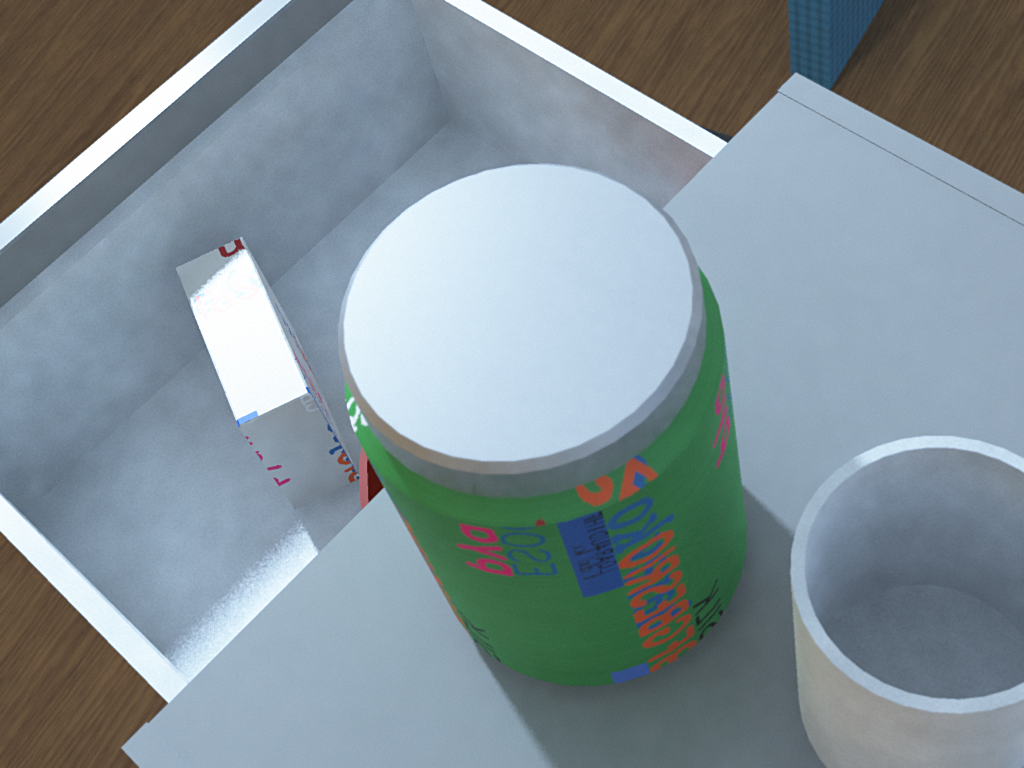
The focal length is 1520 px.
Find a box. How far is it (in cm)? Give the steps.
Location: (266, 374)
Endpoints: (210, 252), (318, 497)
Apparent size = √((318 - 210)² + (497 - 252)²) = 268 px
Physical size ≈ 10.5 cm
Distance = focal length × physical size / apparent size = 1520 × 10.5 / 268 = 59.6 cm
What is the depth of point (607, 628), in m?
0.379
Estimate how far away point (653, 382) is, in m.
0.317
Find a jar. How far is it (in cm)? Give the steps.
Location: (552, 418)
Endpoints: (395, 507), (724, 338)
Apparent size = √((724 - 395)² + (507 - 338)²) = 370 px
Physical size ≈ 8.4 cm
Distance = focal length × physical size / apparent size = 1520 × 8.4 / 370 = 34.5 cm
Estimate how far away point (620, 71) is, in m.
2.148
